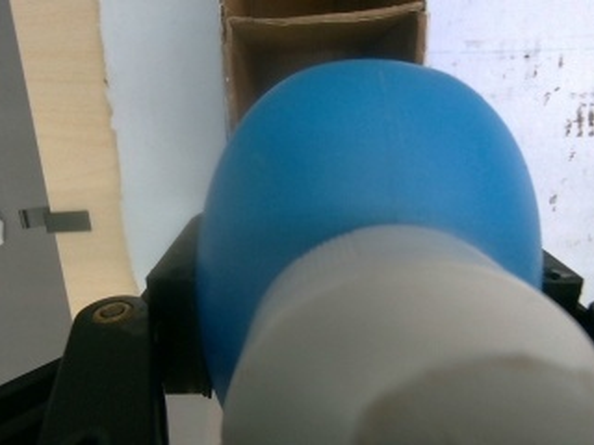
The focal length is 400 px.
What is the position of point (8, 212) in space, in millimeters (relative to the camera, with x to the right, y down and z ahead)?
(-750, -27, 1050)

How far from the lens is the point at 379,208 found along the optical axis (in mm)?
78

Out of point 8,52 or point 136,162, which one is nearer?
point 136,162

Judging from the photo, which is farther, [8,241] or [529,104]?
[8,241]

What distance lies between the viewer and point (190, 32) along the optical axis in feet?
1.15

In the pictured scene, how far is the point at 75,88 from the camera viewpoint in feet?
1.21

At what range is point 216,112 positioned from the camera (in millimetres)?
369

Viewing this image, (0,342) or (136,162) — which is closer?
(136,162)

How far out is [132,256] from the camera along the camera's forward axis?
1.340ft

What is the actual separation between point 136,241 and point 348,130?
0.36 metres

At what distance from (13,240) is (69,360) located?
47.80 inches

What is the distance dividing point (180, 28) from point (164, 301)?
1.068ft

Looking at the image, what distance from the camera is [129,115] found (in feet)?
1.21

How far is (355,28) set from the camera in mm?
217

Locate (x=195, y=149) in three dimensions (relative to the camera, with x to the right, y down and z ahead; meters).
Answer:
(-0.094, -0.068, 0.377)

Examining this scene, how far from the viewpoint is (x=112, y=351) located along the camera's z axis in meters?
0.07

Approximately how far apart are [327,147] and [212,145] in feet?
1.02
